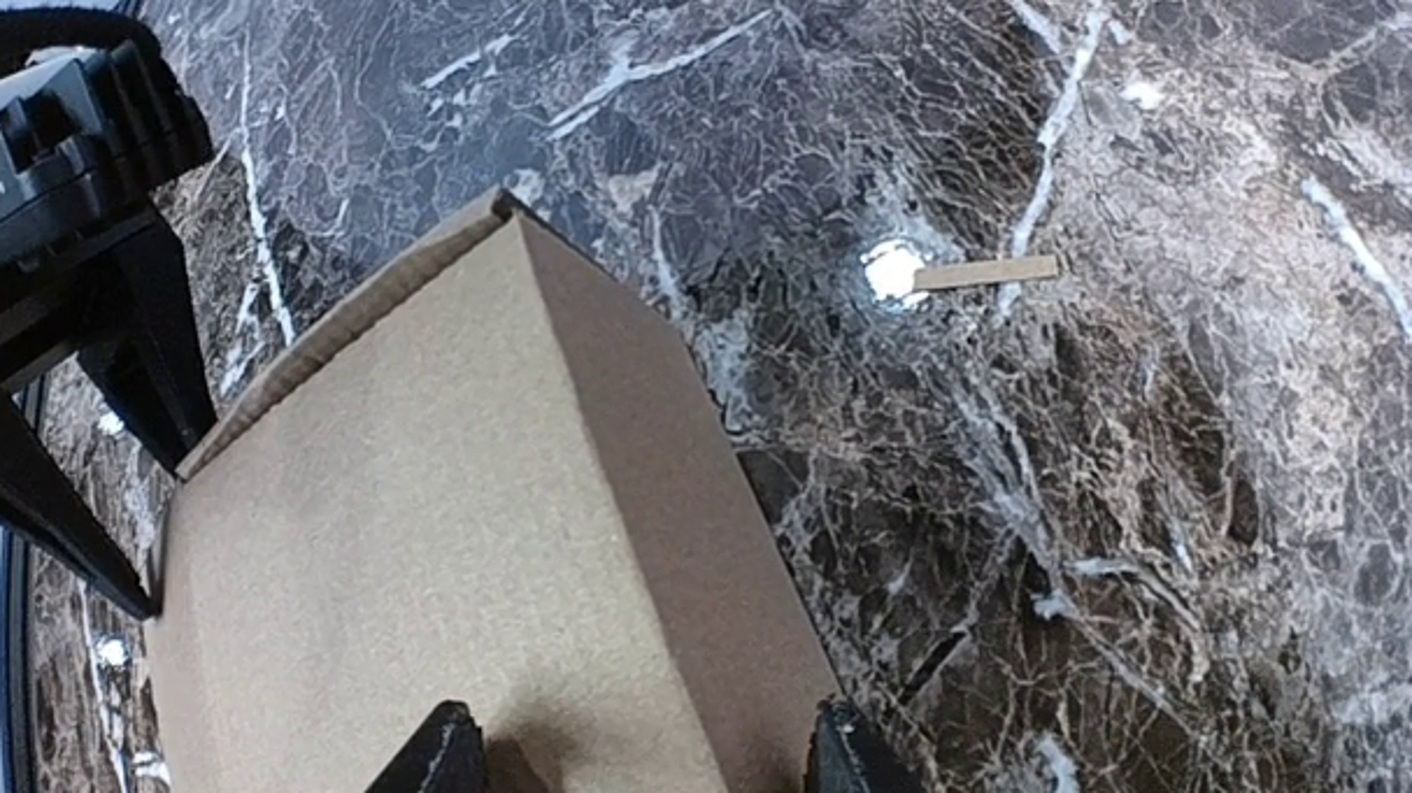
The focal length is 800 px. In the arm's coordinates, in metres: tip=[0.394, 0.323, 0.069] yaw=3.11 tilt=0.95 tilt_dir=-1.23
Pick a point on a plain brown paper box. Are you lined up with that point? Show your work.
Plain brown paper box: at (478, 498)
Going straight down, the gripper lands at: (649, 740)
Offset right in the picture ≈ -0.021 m
Offset up in the picture ≈ 0.032 m
Picture right, in the arm's axes = (cos(yaw), sin(yaw)) = (cos(3.11), sin(3.11)) = (-1.000, 0.032)
Picture up, in the arm's axes = (-sin(yaw), cos(yaw)) = (-0.032, -1.000)
Move = offset right × picture right + offset up × picture up = -0.021 × (-1.000, 0.032) + 0.032 × (-0.032, -1.000) = (0.020, -0.033) m
Goal = tip + move = (0.394, 0.323) + (0.020, -0.033) = (0.414, 0.290) m
Length of the move = √(0.020² + (-0.033)²) = 0.039 m
Lined up (within 0.02 m)? 0.039 ≥ 0.02, so no
